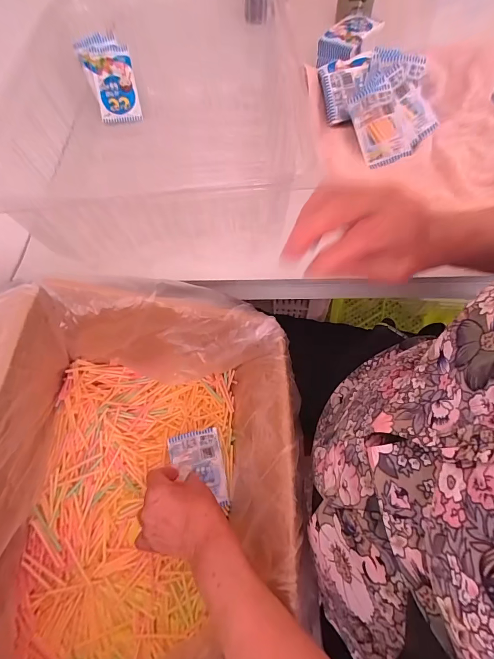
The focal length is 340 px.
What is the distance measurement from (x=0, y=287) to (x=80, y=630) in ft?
1.330

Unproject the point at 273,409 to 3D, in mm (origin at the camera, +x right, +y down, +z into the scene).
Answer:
(29, 86, 365)

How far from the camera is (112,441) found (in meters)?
0.459

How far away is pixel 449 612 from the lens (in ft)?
0.551

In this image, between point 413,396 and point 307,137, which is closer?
point 413,396

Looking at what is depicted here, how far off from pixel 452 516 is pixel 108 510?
1.320 ft

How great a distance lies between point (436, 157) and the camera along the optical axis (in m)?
0.477

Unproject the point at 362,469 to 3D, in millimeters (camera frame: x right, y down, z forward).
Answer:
(93, 113, 272)

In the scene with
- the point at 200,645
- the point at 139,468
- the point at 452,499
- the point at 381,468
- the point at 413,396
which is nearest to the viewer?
the point at 452,499

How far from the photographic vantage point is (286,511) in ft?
1.014

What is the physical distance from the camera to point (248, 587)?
27.7cm

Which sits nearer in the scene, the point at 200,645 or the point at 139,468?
the point at 200,645

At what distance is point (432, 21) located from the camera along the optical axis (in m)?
0.769

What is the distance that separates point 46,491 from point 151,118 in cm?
58.7

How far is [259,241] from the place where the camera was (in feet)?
1.342

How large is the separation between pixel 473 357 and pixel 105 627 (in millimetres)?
483

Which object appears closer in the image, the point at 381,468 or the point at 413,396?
the point at 381,468

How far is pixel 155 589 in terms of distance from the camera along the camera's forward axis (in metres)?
0.410

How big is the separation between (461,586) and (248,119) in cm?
63.4

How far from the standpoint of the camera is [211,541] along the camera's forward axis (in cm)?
30.7

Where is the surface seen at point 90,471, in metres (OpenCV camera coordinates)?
(-0.203, 0.184, 0.435)

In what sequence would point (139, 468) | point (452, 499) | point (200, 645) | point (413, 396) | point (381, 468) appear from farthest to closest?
point (139, 468), point (200, 645), point (413, 396), point (381, 468), point (452, 499)

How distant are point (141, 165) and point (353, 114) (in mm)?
325
